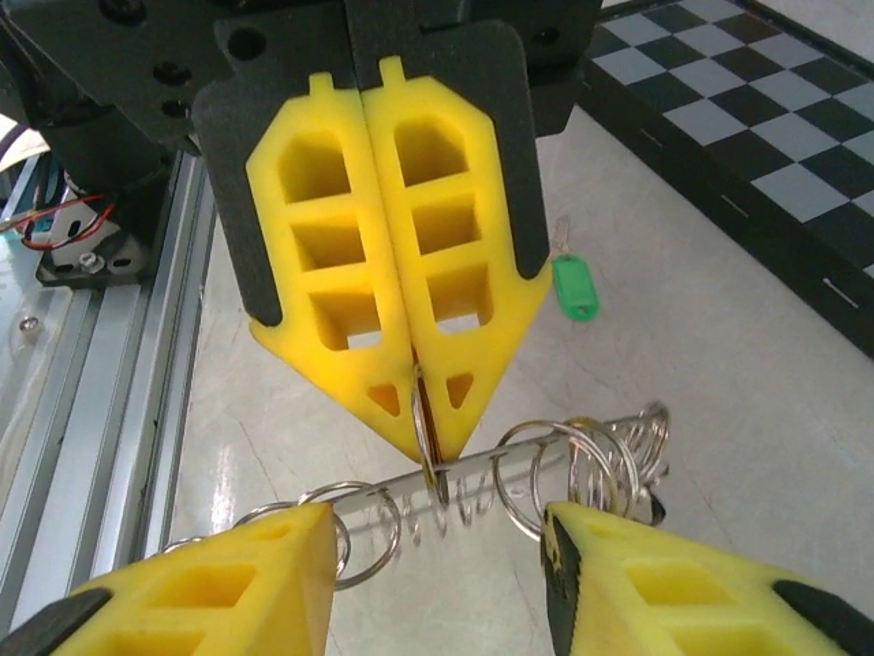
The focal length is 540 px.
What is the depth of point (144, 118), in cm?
10.5
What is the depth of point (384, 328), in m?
0.087
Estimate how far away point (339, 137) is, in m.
0.082
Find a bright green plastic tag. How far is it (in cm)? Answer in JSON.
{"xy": [571, 279], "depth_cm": 32.6}
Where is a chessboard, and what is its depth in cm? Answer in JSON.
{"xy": [744, 108], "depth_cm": 36.7}
